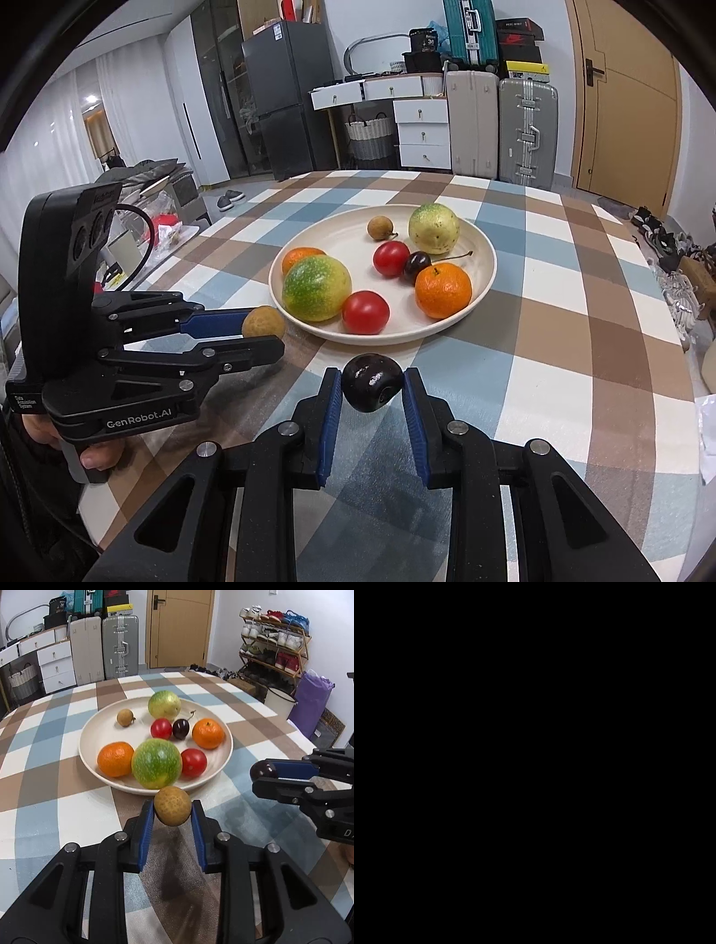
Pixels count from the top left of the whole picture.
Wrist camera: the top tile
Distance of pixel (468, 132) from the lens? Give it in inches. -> 59.2 inches
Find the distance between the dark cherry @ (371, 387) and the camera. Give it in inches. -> 4.8 inches
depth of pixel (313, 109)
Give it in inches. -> 73.0 inches
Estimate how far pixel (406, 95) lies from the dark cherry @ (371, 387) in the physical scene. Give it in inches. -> 82.3 inches
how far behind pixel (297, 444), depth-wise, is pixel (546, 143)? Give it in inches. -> 45.6 inches
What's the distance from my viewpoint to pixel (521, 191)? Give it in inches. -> 16.5 inches
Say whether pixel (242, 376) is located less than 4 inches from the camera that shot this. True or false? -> false
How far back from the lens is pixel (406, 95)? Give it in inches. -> 59.0 inches
